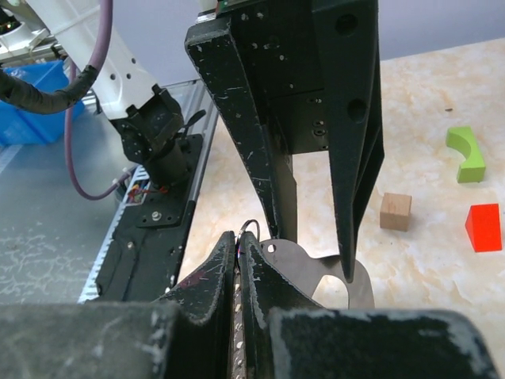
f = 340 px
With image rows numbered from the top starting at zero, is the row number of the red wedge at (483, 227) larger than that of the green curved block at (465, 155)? yes
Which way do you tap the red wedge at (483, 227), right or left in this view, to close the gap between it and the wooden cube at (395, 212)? left
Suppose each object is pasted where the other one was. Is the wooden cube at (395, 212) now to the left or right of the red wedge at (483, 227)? right
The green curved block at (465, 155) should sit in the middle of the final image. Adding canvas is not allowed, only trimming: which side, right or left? left
